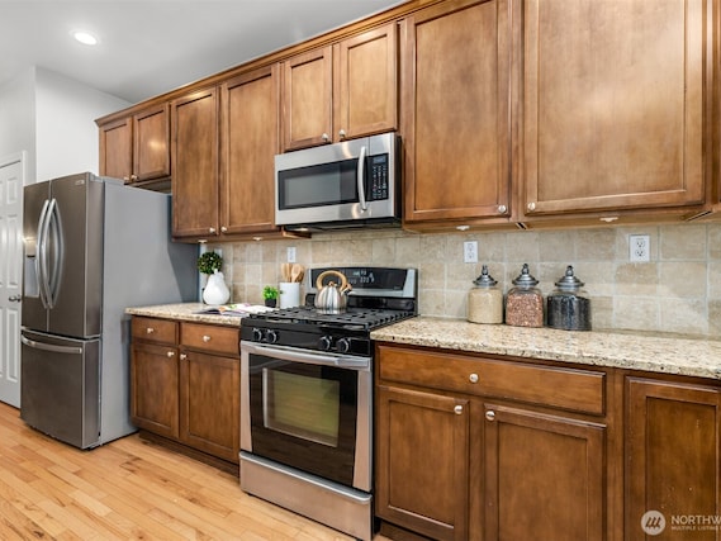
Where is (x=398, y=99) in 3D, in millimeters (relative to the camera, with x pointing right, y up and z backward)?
(188, 858, -1897)

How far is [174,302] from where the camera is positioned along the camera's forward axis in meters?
2.83

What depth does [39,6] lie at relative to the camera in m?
2.28

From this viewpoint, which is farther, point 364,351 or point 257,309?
point 257,309

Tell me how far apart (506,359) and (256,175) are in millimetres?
1788

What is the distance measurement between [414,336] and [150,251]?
6.90 feet

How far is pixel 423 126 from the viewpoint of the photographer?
183cm

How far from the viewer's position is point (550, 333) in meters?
1.60

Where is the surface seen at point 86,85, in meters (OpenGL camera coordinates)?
(-2.38, 1.61, -3.22)

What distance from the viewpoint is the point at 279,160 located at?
2.18 metres

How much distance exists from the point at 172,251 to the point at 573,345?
8.73ft

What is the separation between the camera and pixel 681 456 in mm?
1150

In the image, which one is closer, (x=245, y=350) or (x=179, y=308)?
(x=245, y=350)

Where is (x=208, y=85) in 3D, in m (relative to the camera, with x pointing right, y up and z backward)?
(-1.04, 1.26, -2.54)

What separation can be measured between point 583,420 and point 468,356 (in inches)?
16.1

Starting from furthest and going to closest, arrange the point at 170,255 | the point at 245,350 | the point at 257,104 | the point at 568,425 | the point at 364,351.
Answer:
the point at 170,255, the point at 257,104, the point at 245,350, the point at 364,351, the point at 568,425

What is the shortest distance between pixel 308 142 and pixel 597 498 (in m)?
2.02

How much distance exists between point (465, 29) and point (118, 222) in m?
2.34

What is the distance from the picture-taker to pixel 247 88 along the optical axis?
2.38m

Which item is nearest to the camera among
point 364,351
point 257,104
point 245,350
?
point 364,351

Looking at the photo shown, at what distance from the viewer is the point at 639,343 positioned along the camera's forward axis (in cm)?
141

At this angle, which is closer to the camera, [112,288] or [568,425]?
[568,425]

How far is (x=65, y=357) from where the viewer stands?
2399mm
